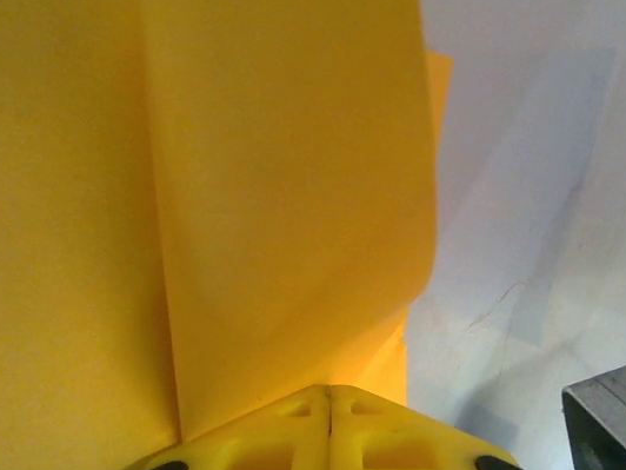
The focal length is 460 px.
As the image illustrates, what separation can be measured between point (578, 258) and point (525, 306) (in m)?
0.061

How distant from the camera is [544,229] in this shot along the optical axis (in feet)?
0.552

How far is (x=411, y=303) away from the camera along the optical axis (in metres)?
0.109

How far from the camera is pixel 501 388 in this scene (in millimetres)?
177

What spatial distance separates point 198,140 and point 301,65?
20 millimetres

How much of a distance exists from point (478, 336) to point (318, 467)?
0.100 metres

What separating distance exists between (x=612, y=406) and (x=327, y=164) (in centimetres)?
10.9

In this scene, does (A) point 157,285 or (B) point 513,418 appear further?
(B) point 513,418

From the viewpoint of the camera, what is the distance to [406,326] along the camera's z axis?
0.366 feet

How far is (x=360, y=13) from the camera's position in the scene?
0.241ft

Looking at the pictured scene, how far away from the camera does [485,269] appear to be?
0.138 meters

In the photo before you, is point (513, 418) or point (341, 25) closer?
point (341, 25)

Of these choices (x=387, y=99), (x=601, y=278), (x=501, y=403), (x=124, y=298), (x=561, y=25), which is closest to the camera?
(x=124, y=298)

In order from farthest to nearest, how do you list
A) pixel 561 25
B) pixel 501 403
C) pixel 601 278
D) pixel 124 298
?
pixel 601 278, pixel 501 403, pixel 561 25, pixel 124 298

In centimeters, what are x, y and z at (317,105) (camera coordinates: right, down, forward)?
(0.1, -2.0, 7.2)

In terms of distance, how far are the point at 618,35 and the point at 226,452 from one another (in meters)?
0.207

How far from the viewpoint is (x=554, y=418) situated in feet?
0.847

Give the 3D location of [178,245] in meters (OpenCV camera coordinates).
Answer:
(-0.018, 0.001, 0.061)

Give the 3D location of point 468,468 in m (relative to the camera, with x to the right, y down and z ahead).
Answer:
(0.021, 0.031, 0.060)

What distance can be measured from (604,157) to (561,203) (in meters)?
0.051

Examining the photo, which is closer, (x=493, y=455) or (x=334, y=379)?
(x=493, y=455)

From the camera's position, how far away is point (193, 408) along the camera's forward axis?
0.070 metres

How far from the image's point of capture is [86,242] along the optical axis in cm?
5.5
